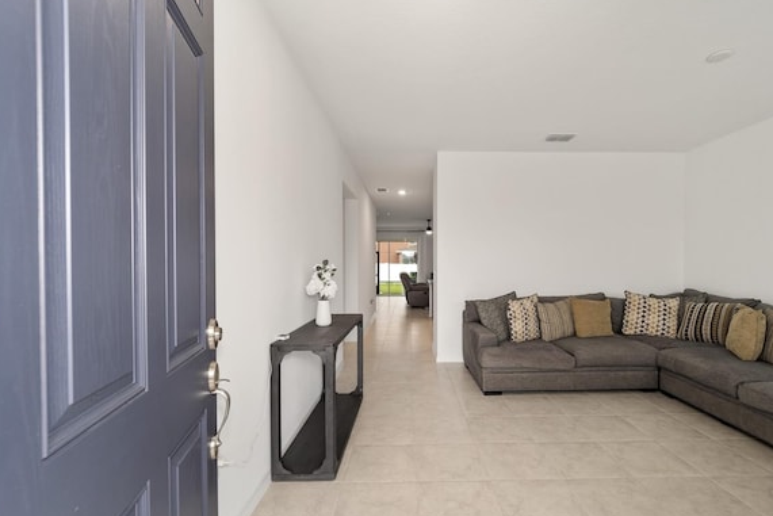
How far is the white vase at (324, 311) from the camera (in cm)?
277.3
